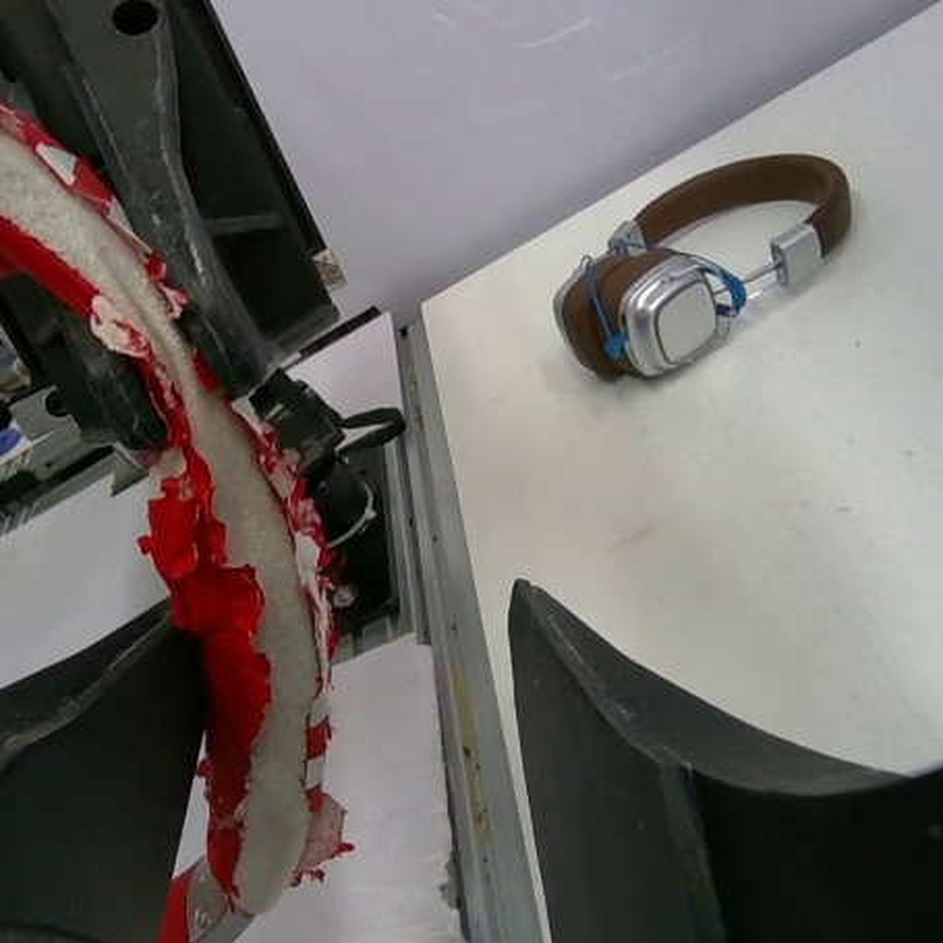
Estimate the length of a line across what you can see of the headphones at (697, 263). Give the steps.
Actual span: about 22.0 cm
Edges: (574, 355), (833, 164)
Span in pixels = sqrt((833 - 574)^2 + (355 - 164)^2) = 322 px
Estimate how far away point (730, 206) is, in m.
0.63
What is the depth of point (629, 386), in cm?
56.0
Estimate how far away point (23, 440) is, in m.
1.10
